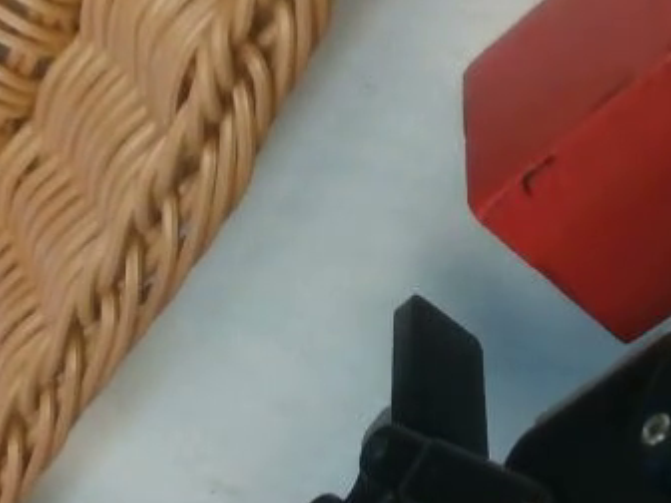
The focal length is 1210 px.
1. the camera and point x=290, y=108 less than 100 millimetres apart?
no
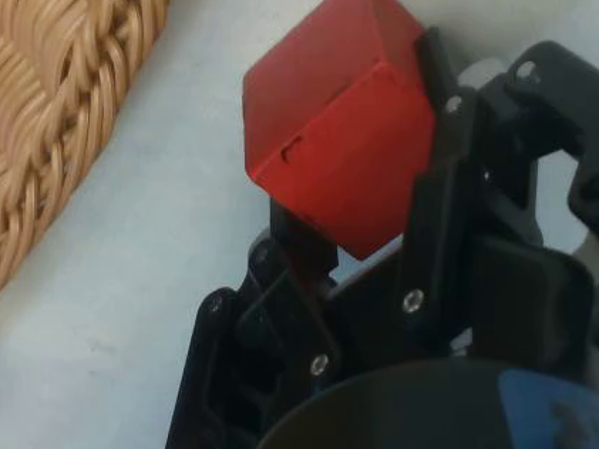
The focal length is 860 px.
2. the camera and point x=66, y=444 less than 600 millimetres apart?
yes
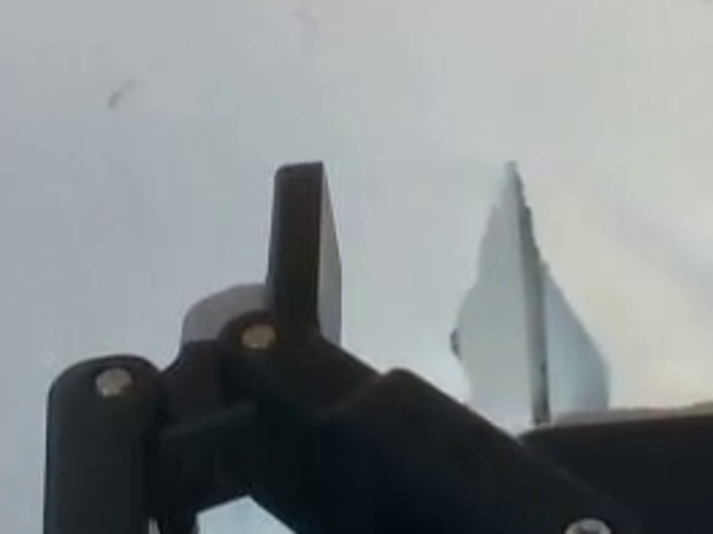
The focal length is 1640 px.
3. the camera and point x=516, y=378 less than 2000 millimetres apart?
yes
